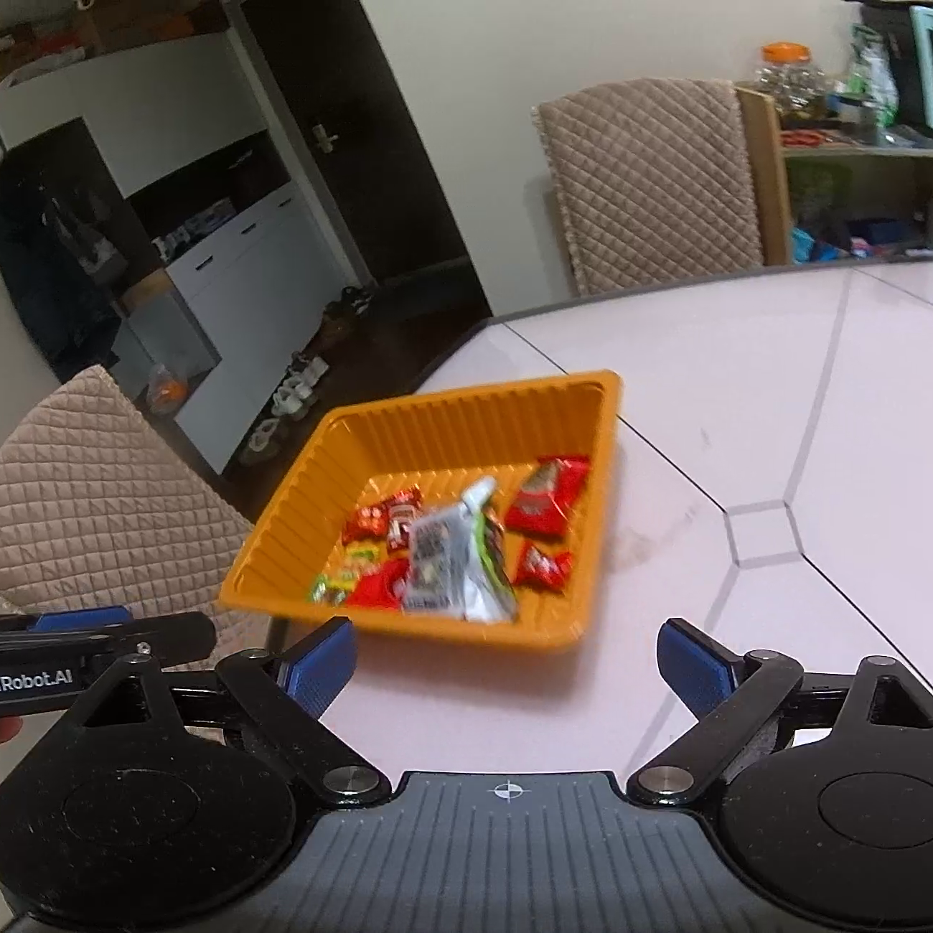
(1) Quick one: is the red packet at (542, 503) under 2 cm wide? Yes or no?
Solution: no
(2) Check the length of the red packet at (542, 503).
Solution: The object referred to as the red packet at (542, 503) is roughly 6.1 cm long.
(3) Please report the distance between the lens and the red packet at (542, 503).
Solution: The camera sees the red packet at (542, 503) at a depth of 37.1 cm.
(4) camera to the tray distance pls
Solution: In camera coordinates, the tray has a depth of 45.5 cm.
